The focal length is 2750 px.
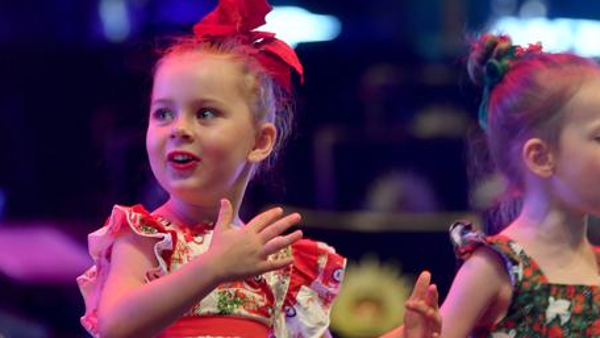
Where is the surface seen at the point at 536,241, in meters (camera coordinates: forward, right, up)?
(5.29, 0.45, -0.14)

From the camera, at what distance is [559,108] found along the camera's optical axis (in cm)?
526

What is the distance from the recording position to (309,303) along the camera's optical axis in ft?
15.8

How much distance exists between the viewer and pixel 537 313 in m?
5.17

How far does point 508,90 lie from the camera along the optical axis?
539cm

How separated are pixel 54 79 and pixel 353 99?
161 centimetres

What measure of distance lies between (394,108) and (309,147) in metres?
1.40

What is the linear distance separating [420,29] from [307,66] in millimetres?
1761

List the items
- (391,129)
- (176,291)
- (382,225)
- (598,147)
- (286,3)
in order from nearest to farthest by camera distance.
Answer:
(176,291), (598,147), (382,225), (391,129), (286,3)

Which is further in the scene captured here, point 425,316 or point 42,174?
point 42,174

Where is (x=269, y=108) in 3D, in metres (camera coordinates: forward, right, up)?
(4.88, -0.05, 0.11)

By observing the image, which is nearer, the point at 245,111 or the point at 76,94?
the point at 245,111

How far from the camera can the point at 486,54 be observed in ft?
18.0

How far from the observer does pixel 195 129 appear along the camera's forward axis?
15.0 feet

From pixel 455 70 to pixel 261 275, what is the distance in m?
8.76

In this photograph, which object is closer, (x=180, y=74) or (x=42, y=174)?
(x=180, y=74)

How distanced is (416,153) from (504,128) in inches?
215

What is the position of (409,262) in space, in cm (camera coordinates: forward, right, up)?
(808, 32, -27)

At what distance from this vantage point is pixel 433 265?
25.8 feet

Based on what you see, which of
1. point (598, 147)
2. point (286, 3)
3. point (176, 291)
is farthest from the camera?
point (286, 3)

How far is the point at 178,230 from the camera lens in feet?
15.2

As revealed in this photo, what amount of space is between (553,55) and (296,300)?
0.92 metres

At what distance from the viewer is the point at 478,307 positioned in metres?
5.13
